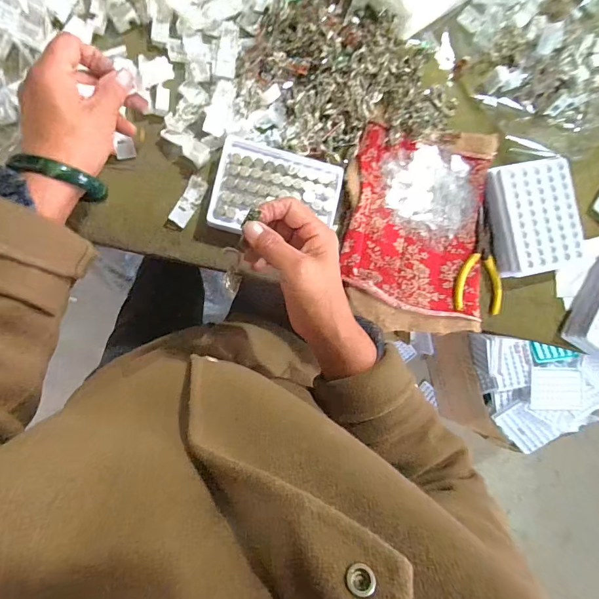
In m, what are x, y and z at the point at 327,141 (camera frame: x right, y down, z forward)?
(0.032, -0.180, 0.427)

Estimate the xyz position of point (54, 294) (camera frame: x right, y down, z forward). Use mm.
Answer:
(-191, -4, 294)

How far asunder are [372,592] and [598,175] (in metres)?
0.558

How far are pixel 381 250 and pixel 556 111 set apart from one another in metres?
0.275

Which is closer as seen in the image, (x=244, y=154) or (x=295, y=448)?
(x=295, y=448)

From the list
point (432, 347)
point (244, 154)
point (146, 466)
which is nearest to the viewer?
point (146, 466)

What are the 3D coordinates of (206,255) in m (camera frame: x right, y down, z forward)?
(-0.104, -0.048, 0.417)

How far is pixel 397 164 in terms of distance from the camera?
1.397 feet

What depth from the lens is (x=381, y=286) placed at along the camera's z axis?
16.62 inches

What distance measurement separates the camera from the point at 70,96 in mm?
283

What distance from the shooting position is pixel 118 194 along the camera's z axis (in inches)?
15.95

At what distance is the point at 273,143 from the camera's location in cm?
42.2

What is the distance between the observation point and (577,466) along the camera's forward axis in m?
1.284

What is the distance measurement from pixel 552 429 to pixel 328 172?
32.15 inches

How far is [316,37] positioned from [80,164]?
281 millimetres

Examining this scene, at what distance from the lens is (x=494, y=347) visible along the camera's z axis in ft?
2.654

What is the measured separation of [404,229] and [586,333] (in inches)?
9.55

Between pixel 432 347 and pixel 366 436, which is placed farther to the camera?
pixel 432 347

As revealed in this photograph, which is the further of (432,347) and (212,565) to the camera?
(432,347)

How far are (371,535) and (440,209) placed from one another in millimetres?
370

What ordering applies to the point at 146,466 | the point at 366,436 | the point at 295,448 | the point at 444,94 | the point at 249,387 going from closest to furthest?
the point at 146,466
the point at 295,448
the point at 249,387
the point at 366,436
the point at 444,94

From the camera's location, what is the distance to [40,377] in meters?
0.300

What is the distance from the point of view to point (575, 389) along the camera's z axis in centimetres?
84.6
